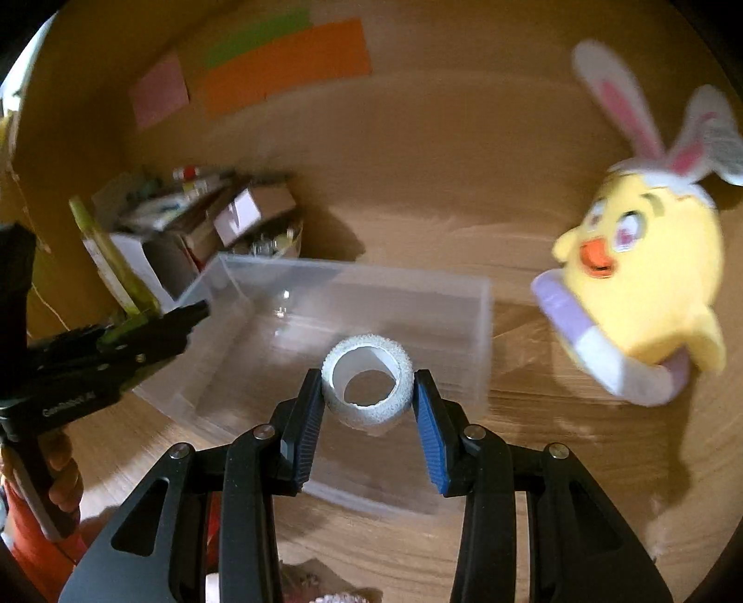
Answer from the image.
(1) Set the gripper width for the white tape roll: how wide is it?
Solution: around 1.6 in
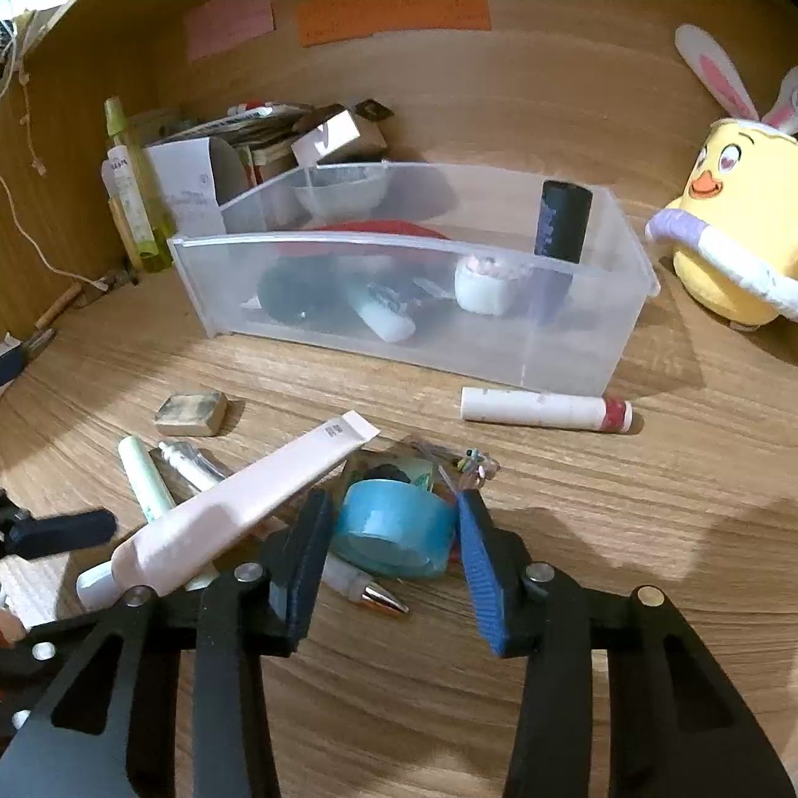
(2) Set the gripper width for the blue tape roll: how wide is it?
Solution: around 1.4 in
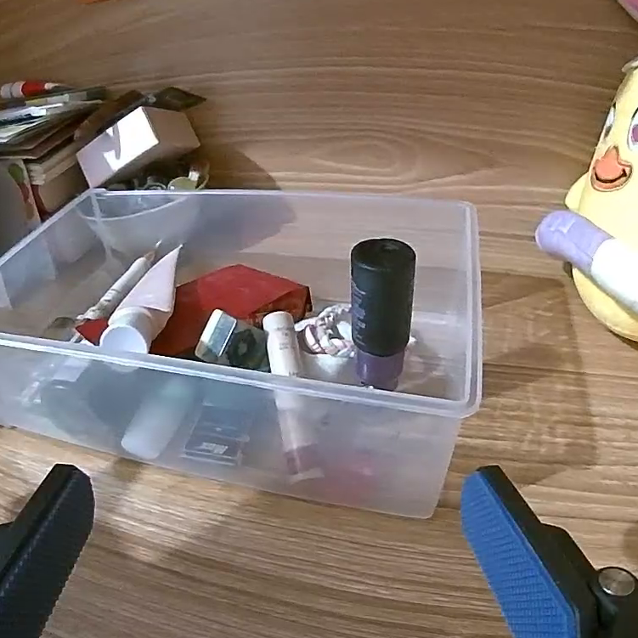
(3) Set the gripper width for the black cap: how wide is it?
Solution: around 1.0 in
